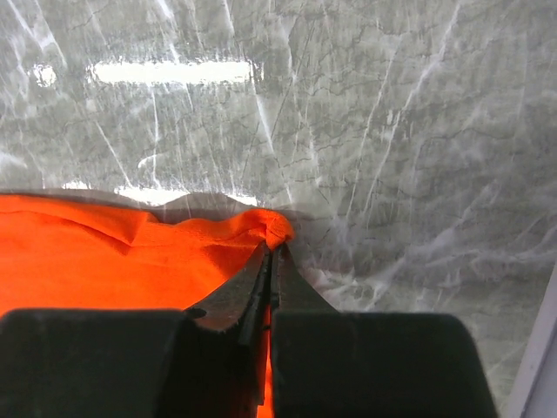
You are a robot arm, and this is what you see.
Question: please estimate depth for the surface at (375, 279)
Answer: 0.146 meters

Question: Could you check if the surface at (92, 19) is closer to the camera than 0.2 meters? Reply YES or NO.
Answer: YES

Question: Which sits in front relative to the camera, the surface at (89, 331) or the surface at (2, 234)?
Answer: the surface at (89, 331)

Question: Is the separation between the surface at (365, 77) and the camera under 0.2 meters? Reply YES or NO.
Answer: YES

